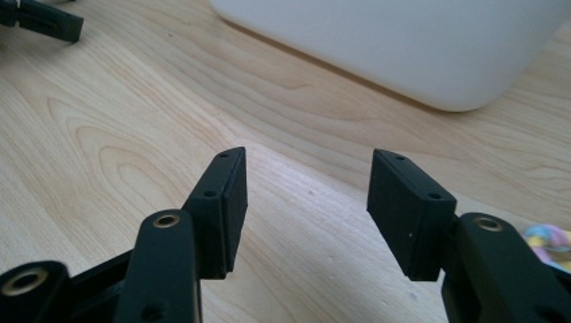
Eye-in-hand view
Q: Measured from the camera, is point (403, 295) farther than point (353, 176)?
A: no
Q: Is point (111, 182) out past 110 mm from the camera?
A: yes
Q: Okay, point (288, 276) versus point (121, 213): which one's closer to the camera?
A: point (288, 276)
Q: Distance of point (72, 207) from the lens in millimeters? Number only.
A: 171
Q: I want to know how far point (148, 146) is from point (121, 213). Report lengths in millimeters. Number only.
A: 47
